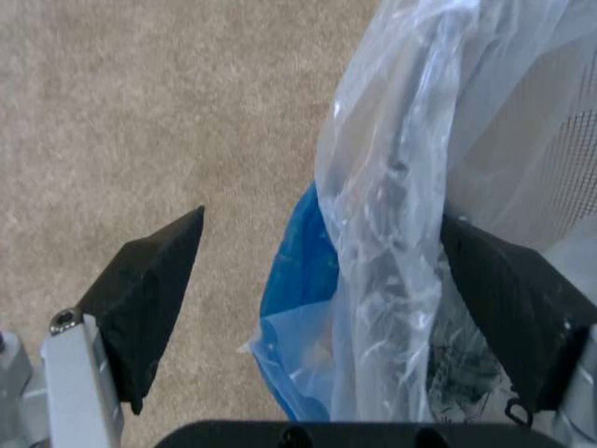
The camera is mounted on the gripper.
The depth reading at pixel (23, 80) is 385 millimetres.
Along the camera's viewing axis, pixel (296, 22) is 399 millimetres out.
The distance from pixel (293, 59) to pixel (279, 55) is 18 millimetres.
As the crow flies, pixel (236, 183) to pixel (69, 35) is 272 millimetres.
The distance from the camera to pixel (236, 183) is 367 millimetres.
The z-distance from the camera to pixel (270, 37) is 396 millimetres.
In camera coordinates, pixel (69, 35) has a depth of 395 millimetres.
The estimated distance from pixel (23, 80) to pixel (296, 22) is 355 millimetres.
